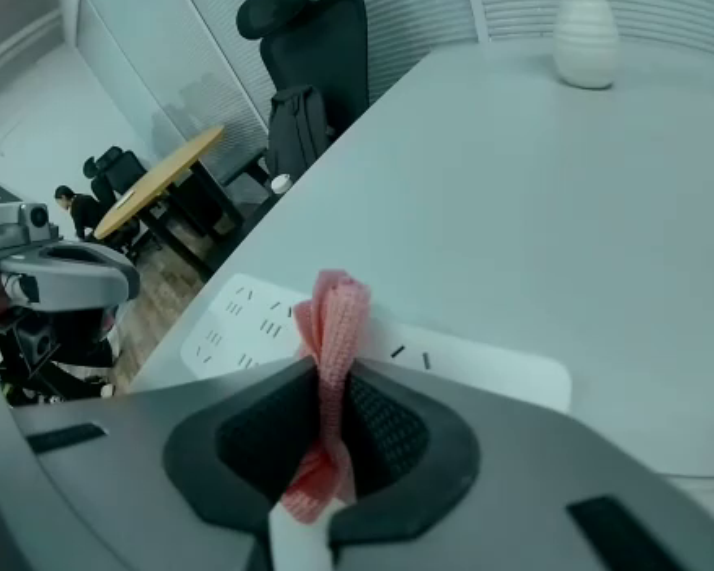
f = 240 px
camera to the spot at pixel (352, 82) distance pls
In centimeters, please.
58.5 cm.
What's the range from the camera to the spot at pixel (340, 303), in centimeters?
9.7 cm.
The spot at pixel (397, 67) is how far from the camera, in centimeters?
63.8 cm.
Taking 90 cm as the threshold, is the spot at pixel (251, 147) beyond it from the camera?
Yes.
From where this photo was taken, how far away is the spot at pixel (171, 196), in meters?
1.548 m.
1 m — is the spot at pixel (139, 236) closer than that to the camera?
No.
